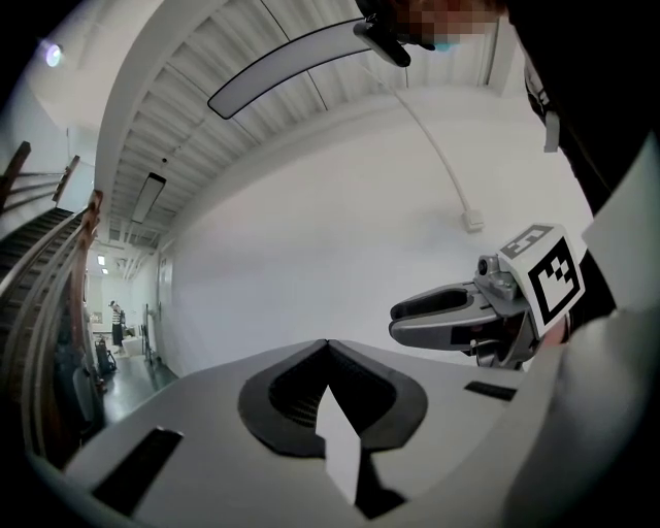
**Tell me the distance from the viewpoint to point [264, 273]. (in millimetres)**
I'd say 956 mm.

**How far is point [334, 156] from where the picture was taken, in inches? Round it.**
About 35 in from the camera.

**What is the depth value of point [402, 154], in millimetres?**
Estimated at 717 mm.

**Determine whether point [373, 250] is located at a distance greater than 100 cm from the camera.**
no

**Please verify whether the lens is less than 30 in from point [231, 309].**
no

